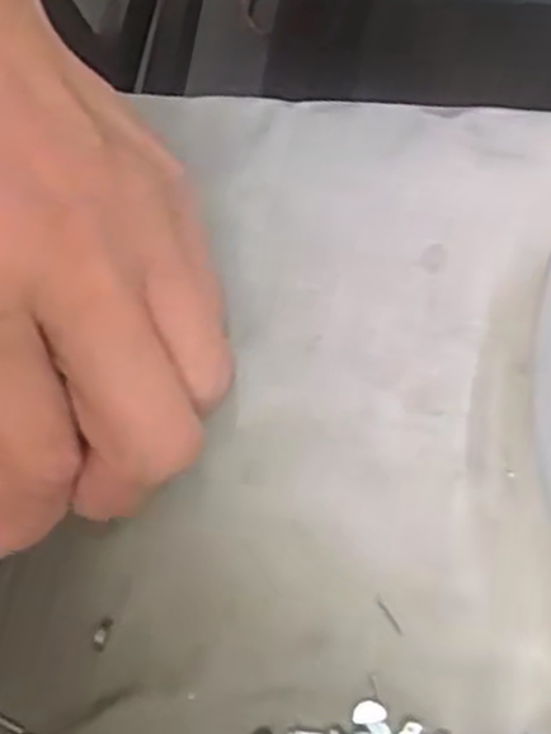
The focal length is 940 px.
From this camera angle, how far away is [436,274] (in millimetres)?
239

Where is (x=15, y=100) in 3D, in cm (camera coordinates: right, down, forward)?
(-5.3, -5.4, 18.8)

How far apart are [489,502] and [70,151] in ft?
0.410

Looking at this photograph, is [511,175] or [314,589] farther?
[511,175]

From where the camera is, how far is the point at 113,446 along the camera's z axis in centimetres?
18.1

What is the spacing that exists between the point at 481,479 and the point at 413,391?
2.6cm

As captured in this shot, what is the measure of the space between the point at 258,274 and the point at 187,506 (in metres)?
0.059

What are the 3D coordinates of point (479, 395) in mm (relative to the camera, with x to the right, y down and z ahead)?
(50, 7, 231)

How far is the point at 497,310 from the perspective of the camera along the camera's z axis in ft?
0.773

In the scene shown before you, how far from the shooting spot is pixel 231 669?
0.219m

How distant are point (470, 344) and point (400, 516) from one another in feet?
0.149

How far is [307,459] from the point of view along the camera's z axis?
0.229 m

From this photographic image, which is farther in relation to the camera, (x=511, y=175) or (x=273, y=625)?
(x=511, y=175)

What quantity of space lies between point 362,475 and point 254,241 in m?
0.066

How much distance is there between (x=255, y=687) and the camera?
21.9 centimetres

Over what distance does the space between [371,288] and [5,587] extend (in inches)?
4.44

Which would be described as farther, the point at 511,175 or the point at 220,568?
the point at 511,175

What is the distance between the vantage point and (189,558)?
0.227 meters

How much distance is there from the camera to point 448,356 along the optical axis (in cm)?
23.4

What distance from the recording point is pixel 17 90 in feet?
0.623

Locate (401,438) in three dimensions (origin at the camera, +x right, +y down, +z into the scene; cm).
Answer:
(3.1, 1.7, 22.9)
